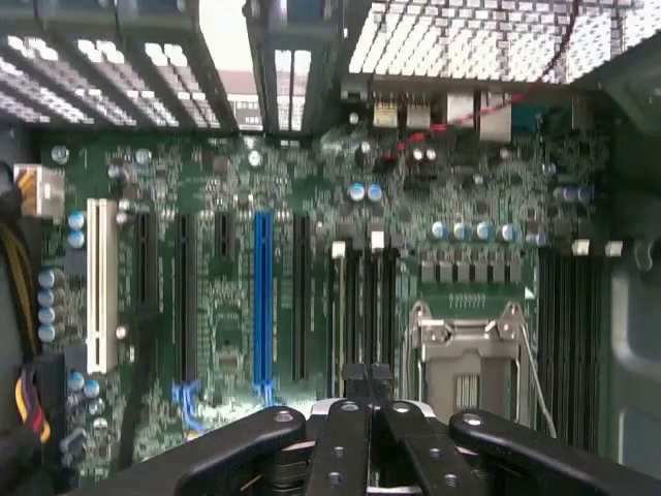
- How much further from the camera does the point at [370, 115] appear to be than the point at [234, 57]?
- around 8.7 cm
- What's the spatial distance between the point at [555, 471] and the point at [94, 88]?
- around 19.0 cm
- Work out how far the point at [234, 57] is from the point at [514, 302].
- around 19.7 cm
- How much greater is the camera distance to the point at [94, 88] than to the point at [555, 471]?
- around 7.5 cm
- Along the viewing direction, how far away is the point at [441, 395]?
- around 23.0 cm
